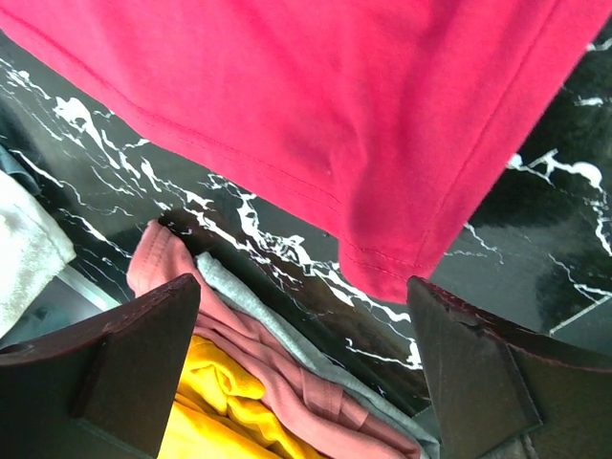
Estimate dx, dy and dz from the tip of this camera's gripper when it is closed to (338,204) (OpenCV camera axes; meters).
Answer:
(0.016, -0.032, 0.019)

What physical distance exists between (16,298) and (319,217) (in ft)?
0.958

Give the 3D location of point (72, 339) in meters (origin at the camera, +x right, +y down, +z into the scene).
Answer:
(-0.049, 0.022, 0.077)

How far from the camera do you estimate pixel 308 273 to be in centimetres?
21.6

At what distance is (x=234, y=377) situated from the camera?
0.224 meters

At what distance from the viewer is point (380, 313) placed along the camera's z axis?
0.205m

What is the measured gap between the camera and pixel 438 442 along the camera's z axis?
0.251 meters

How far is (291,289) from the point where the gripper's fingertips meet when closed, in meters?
0.086

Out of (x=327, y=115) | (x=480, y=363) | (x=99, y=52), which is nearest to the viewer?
(x=480, y=363)

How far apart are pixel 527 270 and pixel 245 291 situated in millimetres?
164

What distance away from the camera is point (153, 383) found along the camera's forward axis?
0.104 m

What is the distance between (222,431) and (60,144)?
0.234 m

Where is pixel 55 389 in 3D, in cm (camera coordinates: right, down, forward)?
(-4.3, 2.7, 6.3)

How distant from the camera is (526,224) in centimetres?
13.6

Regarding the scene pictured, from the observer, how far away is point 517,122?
0.115 meters

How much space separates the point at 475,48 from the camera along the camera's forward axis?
0.109m

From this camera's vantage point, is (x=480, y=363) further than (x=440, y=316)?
No

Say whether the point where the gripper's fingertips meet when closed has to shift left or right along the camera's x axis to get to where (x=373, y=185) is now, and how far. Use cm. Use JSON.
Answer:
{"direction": "right", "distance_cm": 2.8}

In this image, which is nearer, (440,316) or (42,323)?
(440,316)

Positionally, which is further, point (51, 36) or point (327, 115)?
point (51, 36)

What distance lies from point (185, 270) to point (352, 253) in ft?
0.436

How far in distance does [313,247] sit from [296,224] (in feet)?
0.050

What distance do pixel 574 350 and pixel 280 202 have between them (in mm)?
134

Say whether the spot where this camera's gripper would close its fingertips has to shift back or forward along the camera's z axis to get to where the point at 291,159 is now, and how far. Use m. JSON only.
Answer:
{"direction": "forward", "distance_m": 0.018}

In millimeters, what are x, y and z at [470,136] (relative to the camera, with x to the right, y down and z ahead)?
(54, -32, 123)

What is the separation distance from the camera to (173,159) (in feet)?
0.714

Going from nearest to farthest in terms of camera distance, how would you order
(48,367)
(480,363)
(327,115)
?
(48,367) → (480,363) → (327,115)
